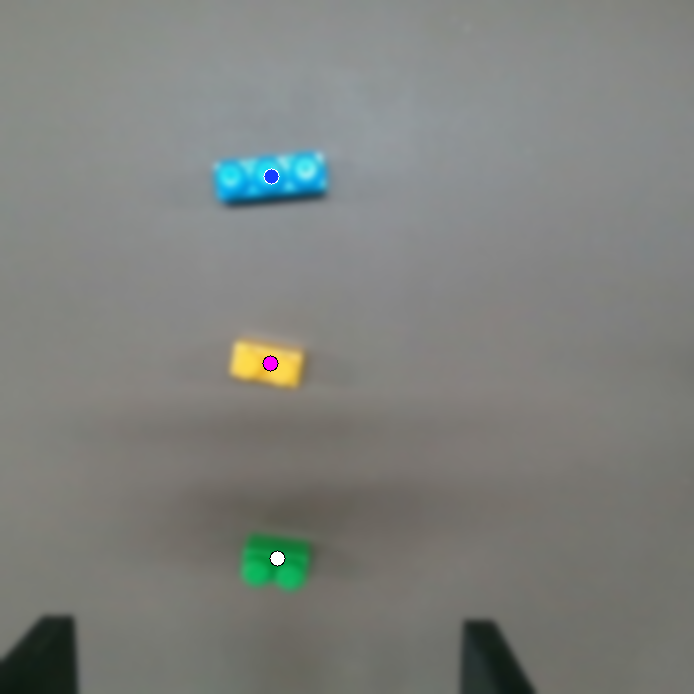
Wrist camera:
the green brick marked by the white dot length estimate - 6.5 cm
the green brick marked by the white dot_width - 4.5 cm
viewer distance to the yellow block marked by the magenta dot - 59.2 cm
